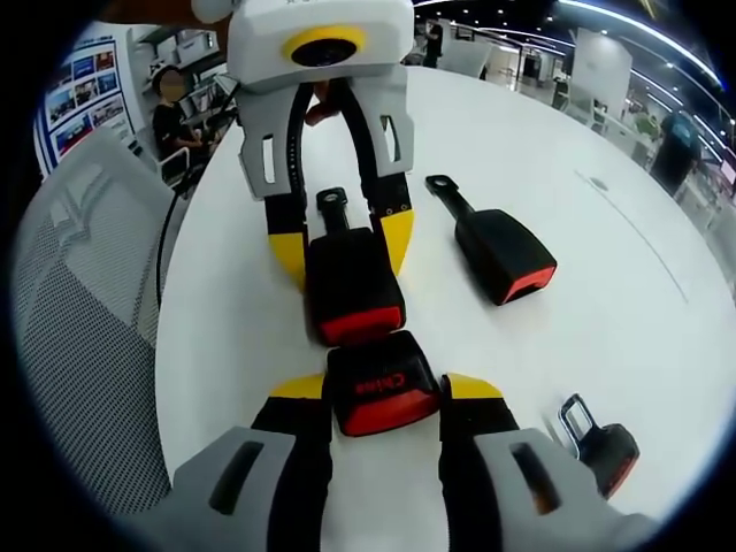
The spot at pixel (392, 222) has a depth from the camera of 14 centimetres.
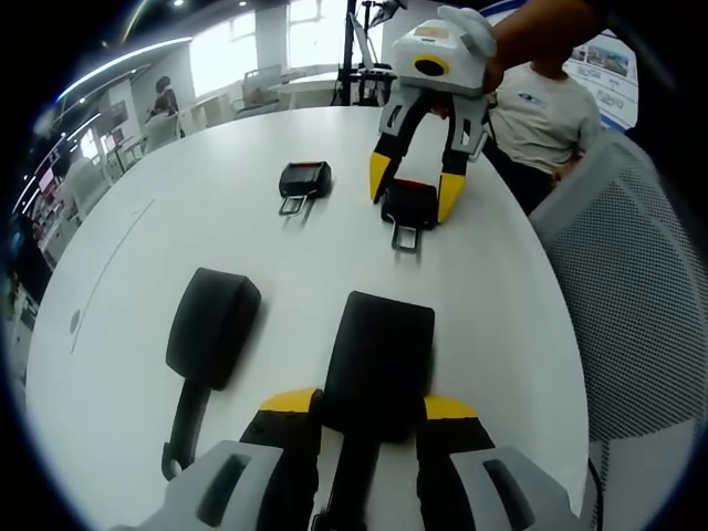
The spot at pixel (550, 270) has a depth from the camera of 19 centimetres.
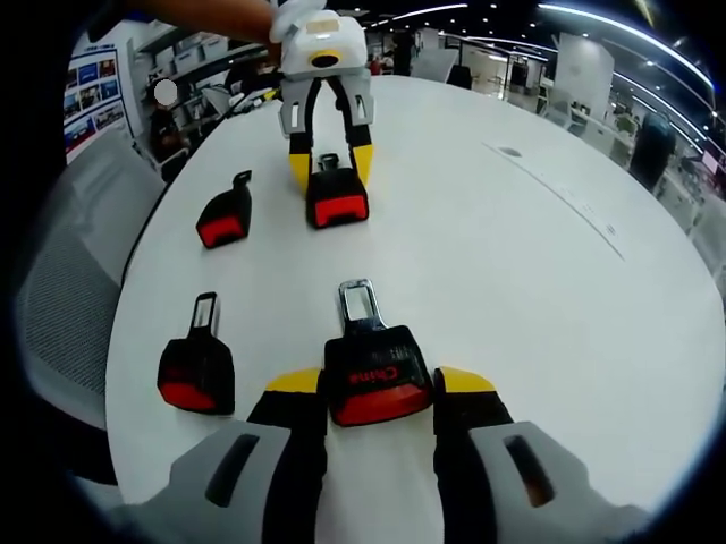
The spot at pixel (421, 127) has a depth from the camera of 40 centimetres.
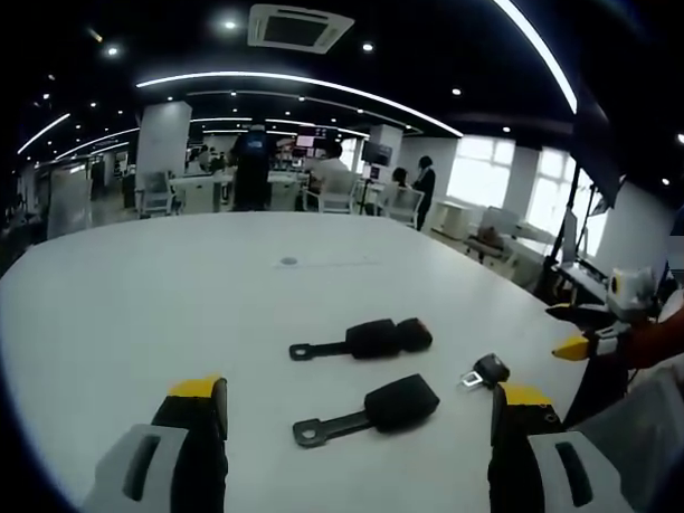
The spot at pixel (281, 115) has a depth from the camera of 543 centimetres.
